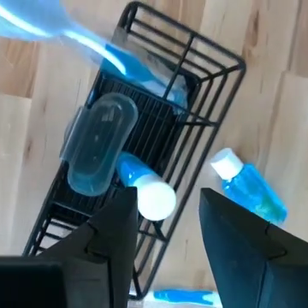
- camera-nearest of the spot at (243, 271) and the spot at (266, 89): The spot at (243, 271).
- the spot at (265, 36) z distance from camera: 26.7 centimeters.
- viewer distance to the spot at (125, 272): 7.9 centimeters.
